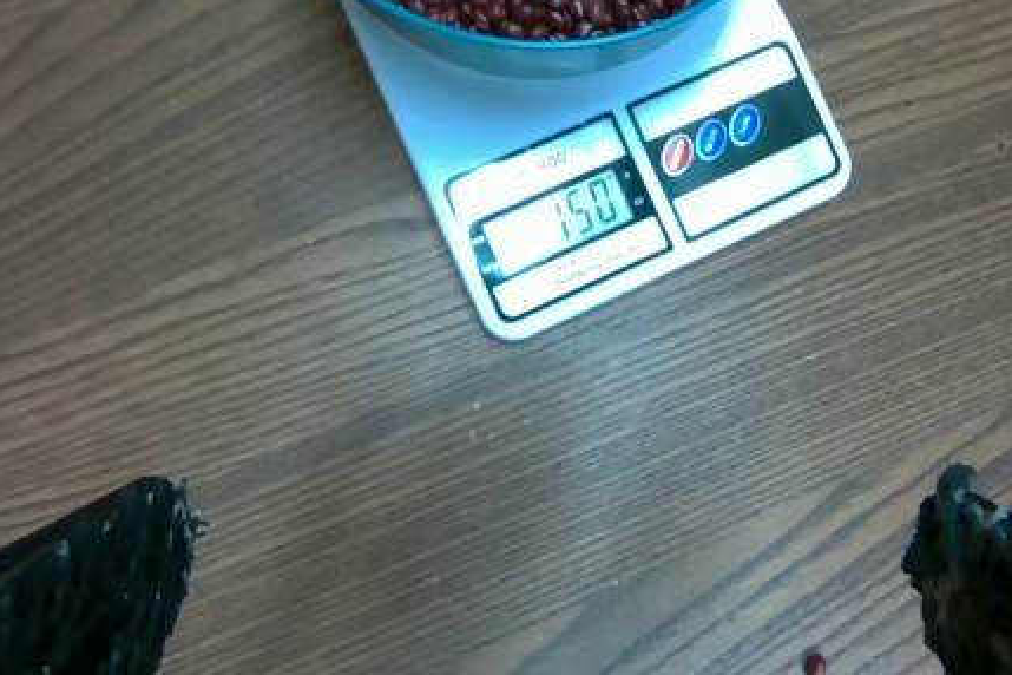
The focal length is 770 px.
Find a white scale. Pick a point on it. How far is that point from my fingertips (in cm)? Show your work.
Where the fingertips would meet: pixel (557, 523), depth ≈ 9.5 cm
White scale: pixel (600, 175), depth ≈ 28.1 cm
Forward = object depth - fingertip depth = 28.1 - 9.5 = 18.6 cm
Right of the fingertips ≈ 1.4 cm
Down from the fingertips ≈ -6.2 cm
Straight-line distance = √(forward² + right² + down²) = √(18.6² + 1.4² + (-6.2)²) = 19.7 cm
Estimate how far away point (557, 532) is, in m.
0.276
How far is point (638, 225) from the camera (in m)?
0.281
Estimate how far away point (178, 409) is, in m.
0.275
